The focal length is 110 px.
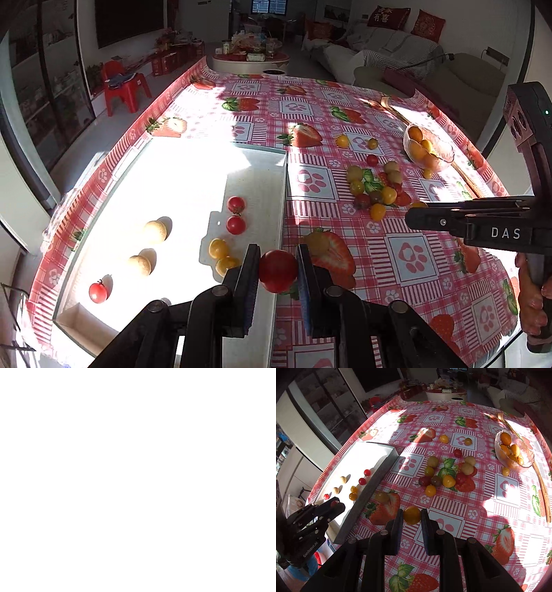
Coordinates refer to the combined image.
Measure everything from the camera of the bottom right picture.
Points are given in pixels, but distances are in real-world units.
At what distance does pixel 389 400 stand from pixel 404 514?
2906 mm

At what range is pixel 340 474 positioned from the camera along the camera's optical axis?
317 millimetres

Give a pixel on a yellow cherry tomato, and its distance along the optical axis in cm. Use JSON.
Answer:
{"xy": [412, 515], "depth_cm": 11.7}

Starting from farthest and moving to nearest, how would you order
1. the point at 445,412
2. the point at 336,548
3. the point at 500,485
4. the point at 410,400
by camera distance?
the point at 410,400 → the point at 445,412 → the point at 336,548 → the point at 500,485

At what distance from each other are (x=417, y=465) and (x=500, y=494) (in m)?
0.201

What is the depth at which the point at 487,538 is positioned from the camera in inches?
5.24

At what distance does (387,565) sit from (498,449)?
0.332m

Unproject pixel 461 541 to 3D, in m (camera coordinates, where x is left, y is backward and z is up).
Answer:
(-0.040, -0.070, -0.045)

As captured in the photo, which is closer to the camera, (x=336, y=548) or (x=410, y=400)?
(x=336, y=548)

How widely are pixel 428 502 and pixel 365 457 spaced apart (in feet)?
0.815

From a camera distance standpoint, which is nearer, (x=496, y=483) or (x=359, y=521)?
(x=496, y=483)

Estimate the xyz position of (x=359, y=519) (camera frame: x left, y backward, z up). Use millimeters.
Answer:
(122, -220, -79)

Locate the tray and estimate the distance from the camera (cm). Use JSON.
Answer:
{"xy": [372, 486], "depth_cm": 23.6}

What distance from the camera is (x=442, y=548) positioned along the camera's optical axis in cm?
6.3

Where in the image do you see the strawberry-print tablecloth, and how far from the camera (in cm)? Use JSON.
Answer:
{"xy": [465, 523], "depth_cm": 16.0}

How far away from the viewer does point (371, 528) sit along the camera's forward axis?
203 millimetres

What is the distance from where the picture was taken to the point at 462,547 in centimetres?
6.5

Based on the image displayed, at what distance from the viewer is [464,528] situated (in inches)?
6.17

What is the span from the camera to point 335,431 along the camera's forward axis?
1268 mm

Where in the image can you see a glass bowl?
(524, 468)

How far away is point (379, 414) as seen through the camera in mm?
430

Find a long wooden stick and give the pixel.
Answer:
(541, 481)
